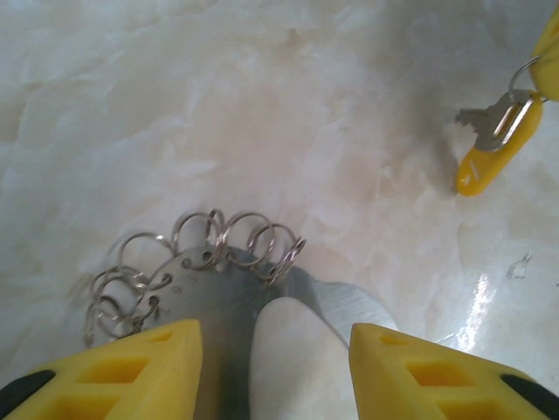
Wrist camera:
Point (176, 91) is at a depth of 0.165 m.
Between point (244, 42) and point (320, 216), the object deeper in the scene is point (244, 42).
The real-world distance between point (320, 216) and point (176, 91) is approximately 0.091 m.
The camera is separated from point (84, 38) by 0.171 m.
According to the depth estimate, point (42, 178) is 0.149 m from the camera.
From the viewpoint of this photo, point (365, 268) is 0.146 m away.
